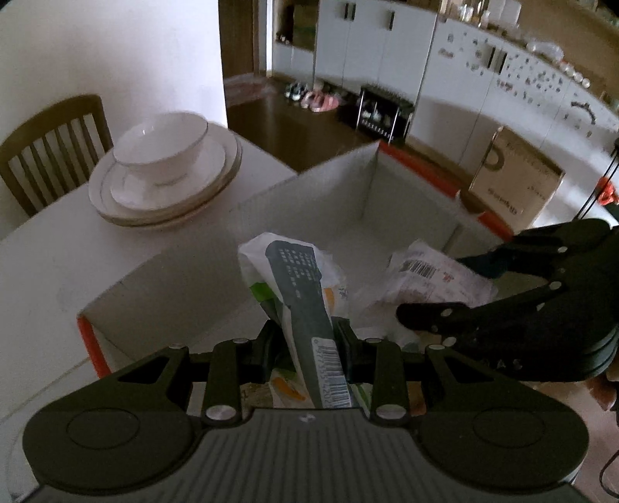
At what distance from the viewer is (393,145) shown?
1.82m

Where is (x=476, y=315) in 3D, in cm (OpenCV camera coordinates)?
(8.0, 2.7, 11.8)

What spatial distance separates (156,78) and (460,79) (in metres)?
1.55

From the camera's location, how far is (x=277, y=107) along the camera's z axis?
83.26 inches

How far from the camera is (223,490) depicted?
0.120 feet

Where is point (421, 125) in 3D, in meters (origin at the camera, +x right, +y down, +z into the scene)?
(0.762, -0.877, 1.658)

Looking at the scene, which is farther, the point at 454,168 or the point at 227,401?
the point at 454,168

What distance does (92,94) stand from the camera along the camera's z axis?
603 millimetres

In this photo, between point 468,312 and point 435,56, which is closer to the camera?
point 468,312

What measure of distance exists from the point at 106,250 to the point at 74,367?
0.15 meters

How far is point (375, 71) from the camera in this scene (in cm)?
167.8

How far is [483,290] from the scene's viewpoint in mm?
166

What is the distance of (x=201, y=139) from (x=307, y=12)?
2382mm

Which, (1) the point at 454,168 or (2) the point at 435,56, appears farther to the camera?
(1) the point at 454,168

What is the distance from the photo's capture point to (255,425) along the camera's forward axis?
5.6 cm

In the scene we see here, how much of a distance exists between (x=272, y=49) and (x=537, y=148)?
2446 mm

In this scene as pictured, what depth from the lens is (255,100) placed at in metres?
2.18

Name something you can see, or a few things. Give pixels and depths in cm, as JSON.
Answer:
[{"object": "white table", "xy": [77, 263], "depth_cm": 27.6}, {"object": "dark green panel", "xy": [298, 286], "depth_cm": 12.3}, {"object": "brown paper bag", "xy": [518, 178], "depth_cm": 117.4}, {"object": "white bowl", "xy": [163, 147], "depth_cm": 28.6}]
